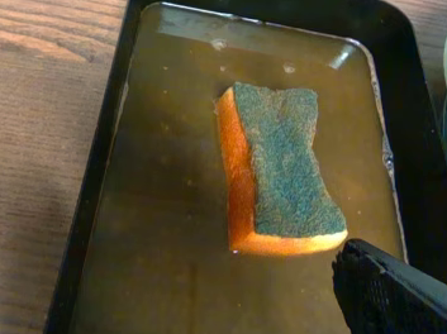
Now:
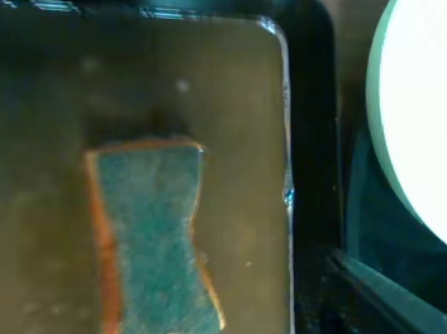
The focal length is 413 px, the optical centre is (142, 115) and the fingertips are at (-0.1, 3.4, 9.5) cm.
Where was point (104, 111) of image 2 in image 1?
[230, 78]
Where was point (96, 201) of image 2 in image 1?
[232, 120]
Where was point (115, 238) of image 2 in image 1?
[250, 141]
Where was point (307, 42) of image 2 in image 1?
[390, 40]
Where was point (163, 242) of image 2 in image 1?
[288, 156]
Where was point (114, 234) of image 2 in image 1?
[249, 138]
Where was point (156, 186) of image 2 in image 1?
[281, 112]
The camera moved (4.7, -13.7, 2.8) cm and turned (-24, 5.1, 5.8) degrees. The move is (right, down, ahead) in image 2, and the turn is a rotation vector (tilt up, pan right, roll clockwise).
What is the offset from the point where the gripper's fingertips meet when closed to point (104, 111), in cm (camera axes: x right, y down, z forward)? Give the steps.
Same point in image 1: (230, 78)
Lens distortion: small
Without the rotation = (230, 78) rotated by (24, -5.1, -5.8) degrees = (187, -121)
Disparity in y = -121 - 111 = -232 px
Pixels from centre = -121 - 115 = -236 px
Depth = (focal length × move down - pixels from centre × move ahead) / disparity = (413 × (-13.7) - (-236) × 2.8) / (-232) = (-5658.1 - (-660.8)) / (-232) = -4997.3 / (-232) = 21.5 cm
Right of the camera = (x - centre x) × depth / focal length = (104 - 142) × 21.5 / 413 = -2.0 cm
Down from the camera = (y - centre y) × depth / focal length = (111 - 115) × 21.5 / 413 = -0.2 cm
From the fingertips = (right, down, depth) - fingertips = (-2.0, -0.2, 21.5) - (-0.1, 3.4, 9.5) = (-1.9, -3.6, 12.0) cm
Is that point where the fingertips would close? no
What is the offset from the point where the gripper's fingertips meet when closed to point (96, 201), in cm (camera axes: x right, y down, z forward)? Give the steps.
Same point in image 1: (232, 120)
Lens distortion: small
Without the rotation = (232, 120) rotated by (24, -5.1, -5.8) degrees = (191, -70)
Disparity in y = -70 - 201 = -271 px
Pixels from centre = -70 - 115 = -185 px
Depth = (focal length × move down - pixels from centre × move ahead) / disparity = (413 × (-13.7) - (-185) × 2.8) / (-271) = (-5658.1 - (-518)) / (-271) = -5140.1 / (-271) = 19.0 cm
Right of the camera = (x - centre x) × depth / focal length = (96 - 142) × 19.0 / 413 = -2.1 cm
Down from the camera = (y - centre y) × depth / focal length = (201 - 115) × 19.0 / 413 = 4.0 cm
From the fingertips = (right, down, depth) - fingertips = (-2.1, 4.0, 19.0) - (-0.1, 3.4, 9.5) = (-2.0, 0.6, 9.5) cm
Is that point where the fingertips would close? no
